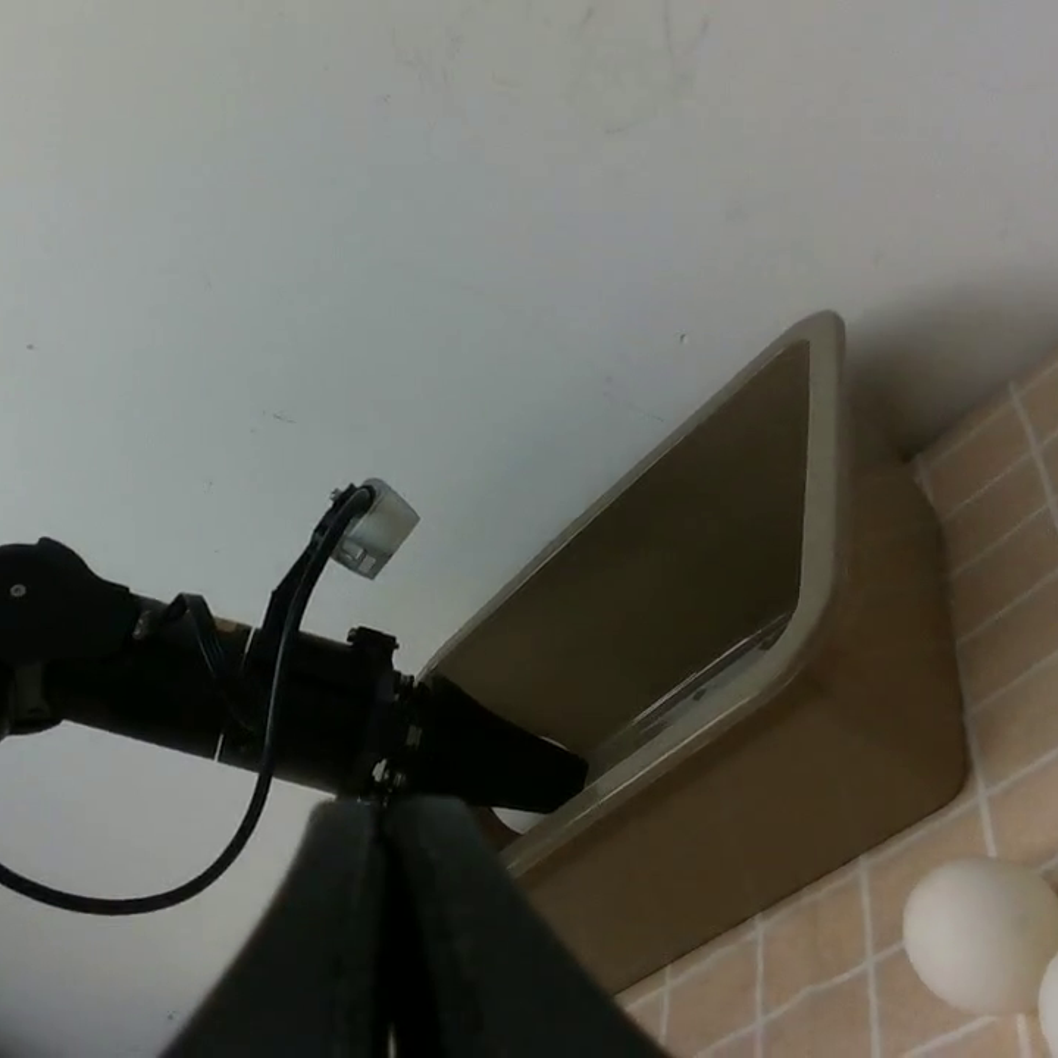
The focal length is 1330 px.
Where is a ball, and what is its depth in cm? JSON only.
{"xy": [983, 916], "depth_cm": 33.8}
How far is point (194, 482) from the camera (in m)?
0.73
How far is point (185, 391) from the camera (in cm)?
69.2
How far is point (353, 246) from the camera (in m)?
0.62
